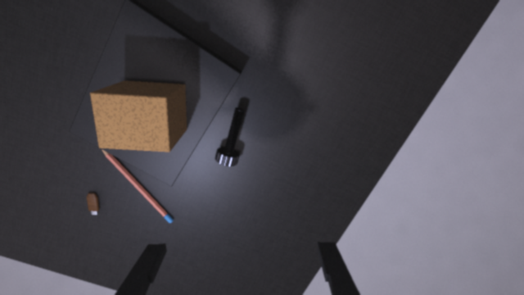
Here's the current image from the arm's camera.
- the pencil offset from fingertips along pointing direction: 225 millimeters
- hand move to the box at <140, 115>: left: 98 millimeters, then up: 25 millimeters, then forward: 139 millimeters
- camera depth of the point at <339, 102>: 341 millimeters
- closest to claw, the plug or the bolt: the bolt
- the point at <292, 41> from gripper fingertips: 249 millimeters
